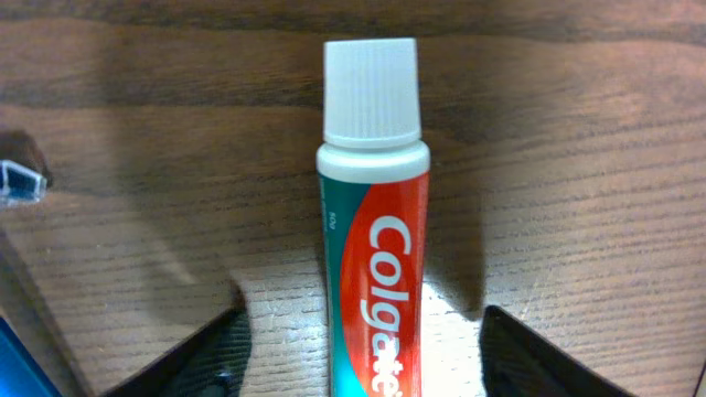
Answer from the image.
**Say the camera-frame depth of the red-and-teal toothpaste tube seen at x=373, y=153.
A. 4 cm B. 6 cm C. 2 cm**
B

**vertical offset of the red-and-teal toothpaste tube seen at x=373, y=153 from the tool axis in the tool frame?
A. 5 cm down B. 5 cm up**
B

